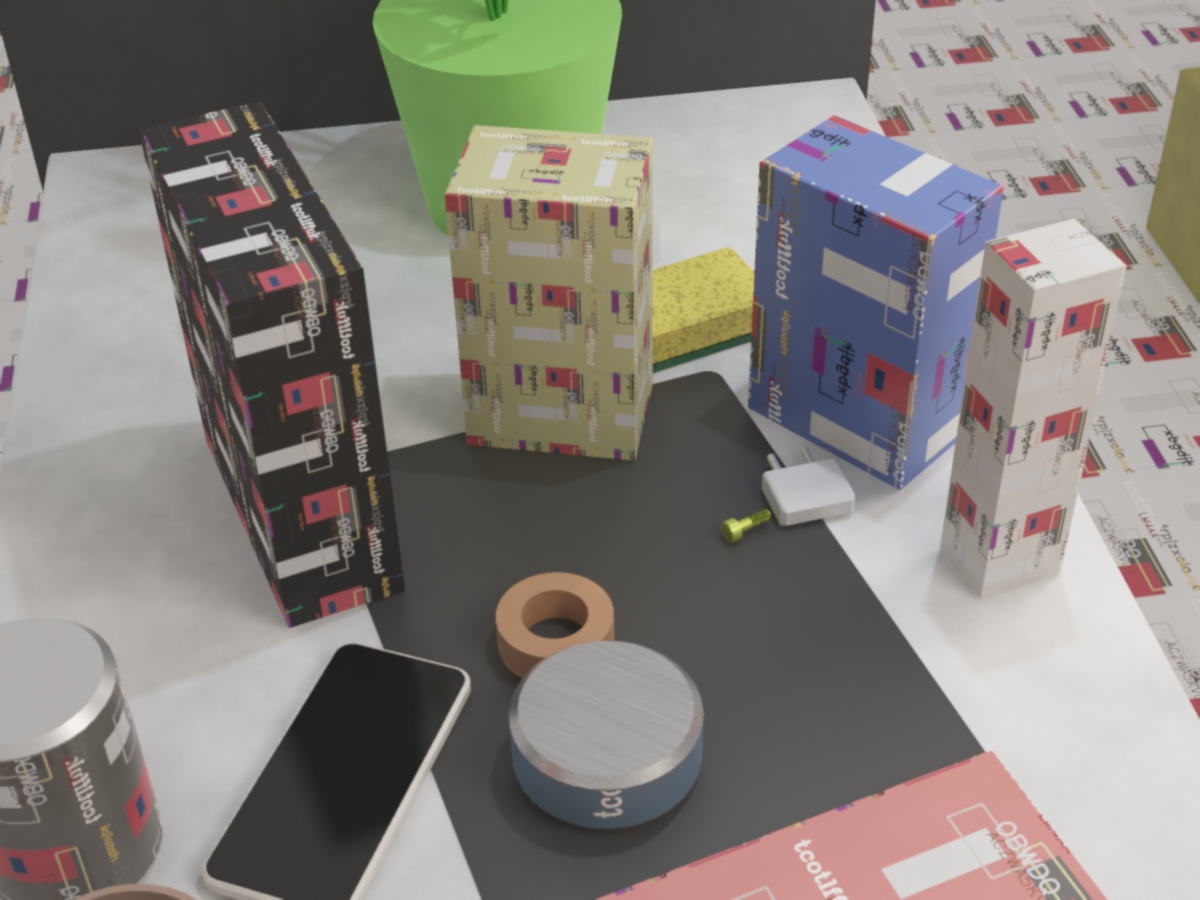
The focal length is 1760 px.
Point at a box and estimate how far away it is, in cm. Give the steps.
Position in the image: (553, 289)
Edges: (548, 130), (548, 451)
Span in pixels = 451 - 130 = 321 px
Physical span ≈ 17.2 cm
Distance = focal length * physical span / span in pixels = 1760 * 17.2 / 321 = 94.3 cm
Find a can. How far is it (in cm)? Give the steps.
Position in the image: (606, 734)
Edges: (510, 735), (702, 735)
Span in pixels = 702 - 510 = 192 px
Physical span ≈ 8.3 cm
Distance = focal length * physical span / span in pixels = 1760 * 8.3 / 192 = 76.1 cm
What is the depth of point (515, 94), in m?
1.006
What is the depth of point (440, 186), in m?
1.077
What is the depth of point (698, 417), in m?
0.970
